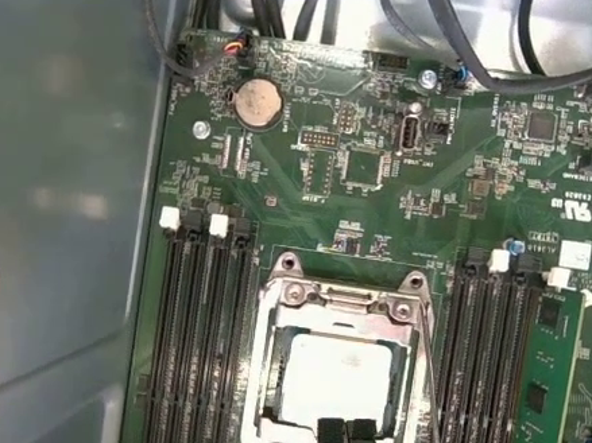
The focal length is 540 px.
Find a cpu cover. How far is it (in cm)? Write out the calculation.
Location: (348, 298)
Edges: (250, 364), (426, 387)
Apparent span = sqrt((426 - 250)^2 + (387 - 364)^2) = 177 px
Physical span ≈ 7.6 cm
Depth = focal length * physical span / apparent span = 540 * 7.6 / 177 = 23.2 cm
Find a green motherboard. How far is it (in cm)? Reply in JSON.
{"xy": [332, 177], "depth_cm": 23.3}
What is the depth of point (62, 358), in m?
0.177
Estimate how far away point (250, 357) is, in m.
0.233
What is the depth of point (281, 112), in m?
0.231
